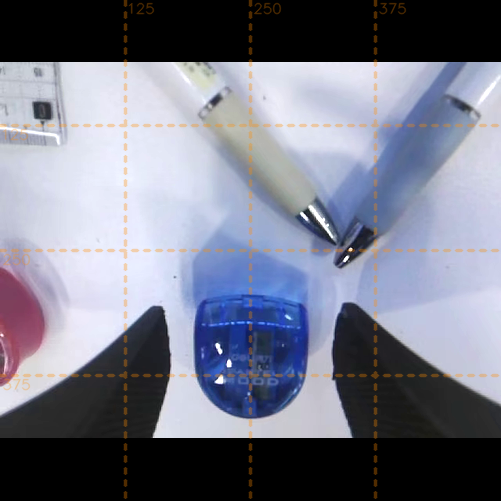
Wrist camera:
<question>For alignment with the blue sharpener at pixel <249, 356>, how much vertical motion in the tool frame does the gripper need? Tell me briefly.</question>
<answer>About 1.1 cm down.</answer>
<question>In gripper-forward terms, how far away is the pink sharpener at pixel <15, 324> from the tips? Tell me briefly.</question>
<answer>0.6 cm or so.</answer>
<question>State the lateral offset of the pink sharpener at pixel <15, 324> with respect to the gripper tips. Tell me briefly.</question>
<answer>7.6 cm to the left.</answer>
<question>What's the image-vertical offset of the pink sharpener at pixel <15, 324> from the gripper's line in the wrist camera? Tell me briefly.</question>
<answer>Looks like 0.6 cm down.</answer>
